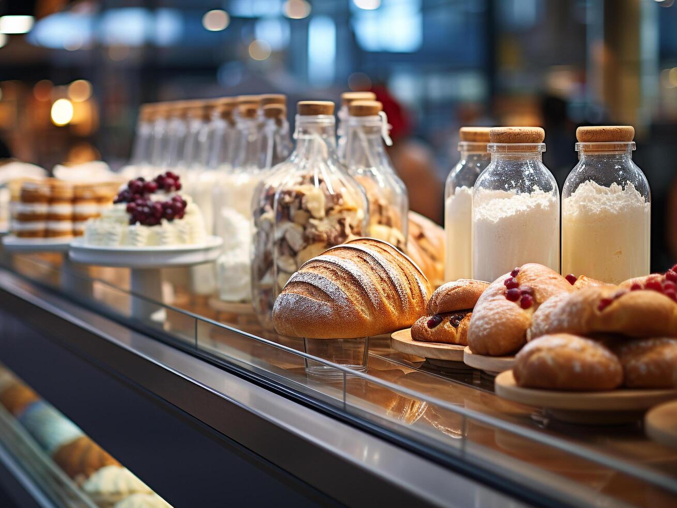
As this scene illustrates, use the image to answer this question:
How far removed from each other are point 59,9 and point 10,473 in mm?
2644

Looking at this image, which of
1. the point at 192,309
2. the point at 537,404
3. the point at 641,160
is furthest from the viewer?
the point at 641,160

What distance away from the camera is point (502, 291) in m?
1.15

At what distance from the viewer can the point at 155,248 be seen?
1895mm

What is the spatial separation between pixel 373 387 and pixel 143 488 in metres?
0.90

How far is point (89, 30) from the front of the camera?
926 cm

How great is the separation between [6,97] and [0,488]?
14755 millimetres

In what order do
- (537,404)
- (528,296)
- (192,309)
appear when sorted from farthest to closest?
(192,309), (528,296), (537,404)

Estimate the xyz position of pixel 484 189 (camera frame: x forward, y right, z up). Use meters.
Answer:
(1.36, 0.24, 0.10)

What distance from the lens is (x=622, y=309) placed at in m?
0.93

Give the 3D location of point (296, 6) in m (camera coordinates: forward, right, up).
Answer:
(11.62, -0.60, 3.46)

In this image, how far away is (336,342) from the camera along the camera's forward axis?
1.33 meters

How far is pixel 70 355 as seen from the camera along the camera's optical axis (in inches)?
80.7

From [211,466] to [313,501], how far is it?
1.08 feet

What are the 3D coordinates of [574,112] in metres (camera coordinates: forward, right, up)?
(6.88, 1.93, 1.16)

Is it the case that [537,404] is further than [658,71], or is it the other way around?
[658,71]

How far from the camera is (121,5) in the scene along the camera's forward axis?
905 cm

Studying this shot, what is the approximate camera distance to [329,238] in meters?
1.57

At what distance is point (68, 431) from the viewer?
245 cm

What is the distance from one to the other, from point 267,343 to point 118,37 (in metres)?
8.08

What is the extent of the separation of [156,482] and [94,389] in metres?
0.39

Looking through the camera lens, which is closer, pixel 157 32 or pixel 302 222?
pixel 302 222
